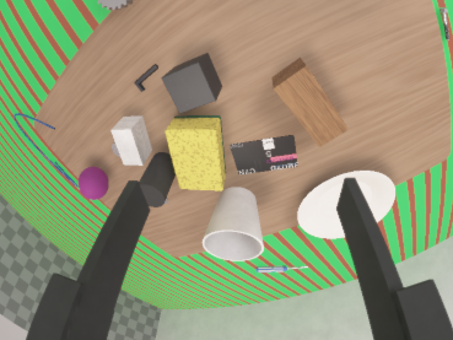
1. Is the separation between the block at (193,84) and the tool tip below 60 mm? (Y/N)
N
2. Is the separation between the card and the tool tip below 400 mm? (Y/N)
Y
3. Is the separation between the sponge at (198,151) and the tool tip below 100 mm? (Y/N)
N
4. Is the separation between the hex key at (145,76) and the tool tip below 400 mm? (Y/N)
Y
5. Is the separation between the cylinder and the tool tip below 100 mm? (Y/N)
N
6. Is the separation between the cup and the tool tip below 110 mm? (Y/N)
N
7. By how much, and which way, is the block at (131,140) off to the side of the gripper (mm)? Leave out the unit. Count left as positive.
147
